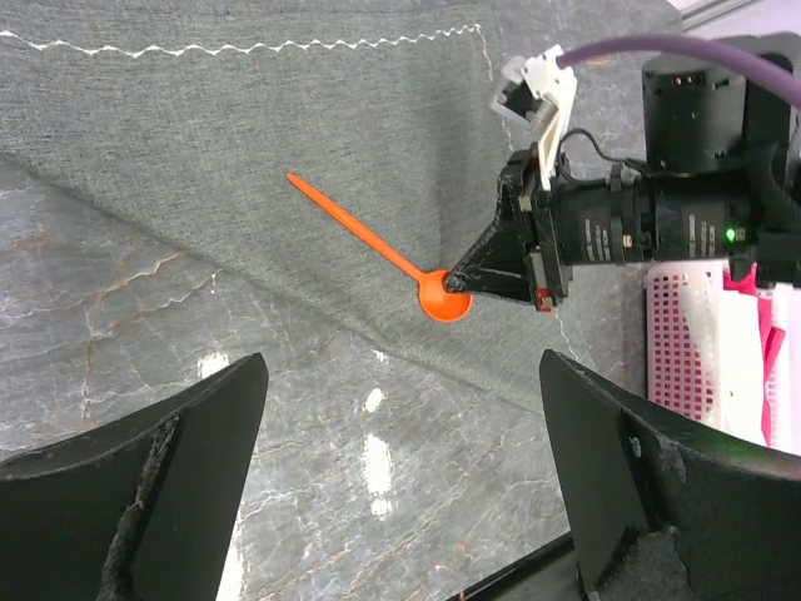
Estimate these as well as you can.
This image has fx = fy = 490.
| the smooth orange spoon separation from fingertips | 26.2cm |
